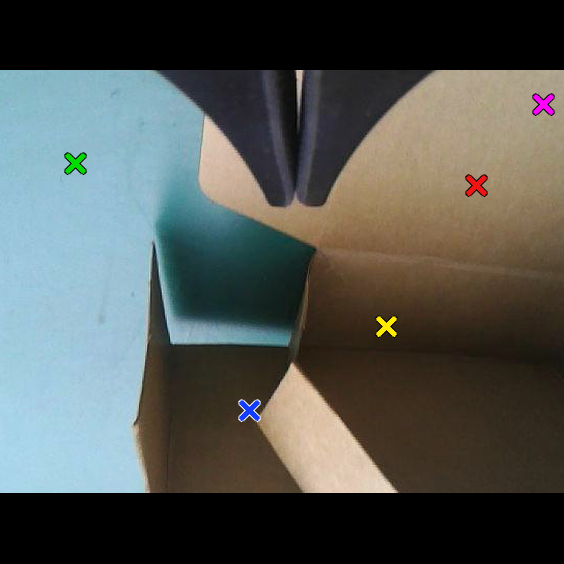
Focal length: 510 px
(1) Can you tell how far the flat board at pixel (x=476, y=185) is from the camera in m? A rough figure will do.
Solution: 0.39
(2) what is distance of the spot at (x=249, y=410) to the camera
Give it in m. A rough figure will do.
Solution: 0.39
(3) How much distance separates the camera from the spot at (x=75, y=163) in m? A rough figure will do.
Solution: 0.36
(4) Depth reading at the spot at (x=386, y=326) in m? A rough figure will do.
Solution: 0.47
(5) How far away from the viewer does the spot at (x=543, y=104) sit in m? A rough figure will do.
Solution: 0.36
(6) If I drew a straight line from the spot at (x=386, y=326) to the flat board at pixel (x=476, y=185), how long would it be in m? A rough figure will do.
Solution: 0.15
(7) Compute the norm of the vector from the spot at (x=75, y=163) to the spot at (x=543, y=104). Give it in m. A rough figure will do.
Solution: 0.32
